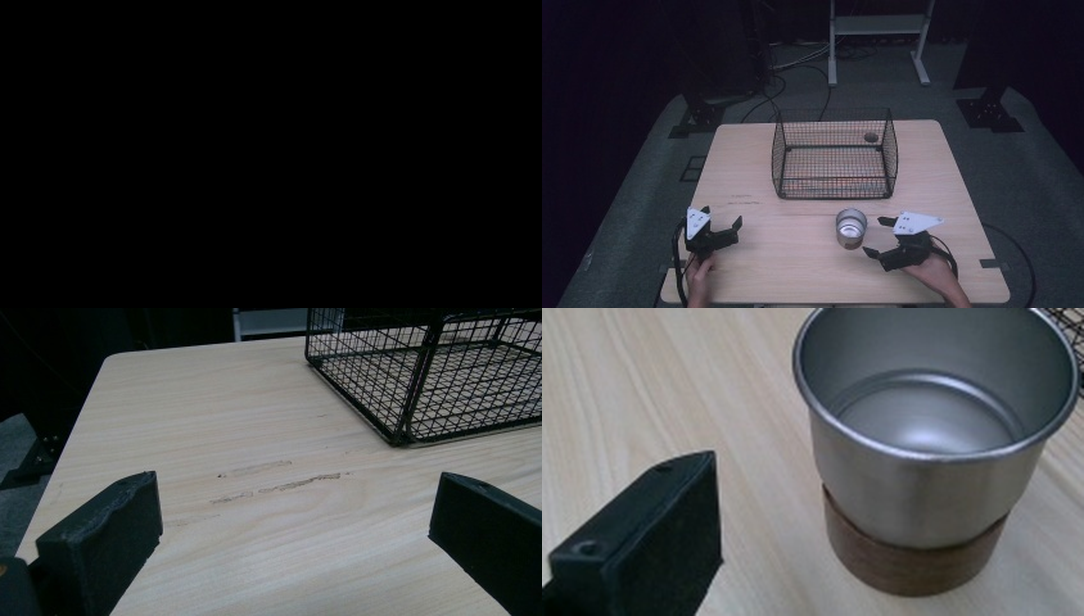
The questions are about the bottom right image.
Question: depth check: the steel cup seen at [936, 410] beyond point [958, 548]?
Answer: yes

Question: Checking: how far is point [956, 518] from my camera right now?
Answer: 13.8 cm

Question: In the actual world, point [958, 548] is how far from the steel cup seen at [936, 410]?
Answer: 5.7 cm

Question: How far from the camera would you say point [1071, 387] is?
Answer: 12.5 cm

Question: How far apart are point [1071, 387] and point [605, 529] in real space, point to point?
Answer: 11.4 cm

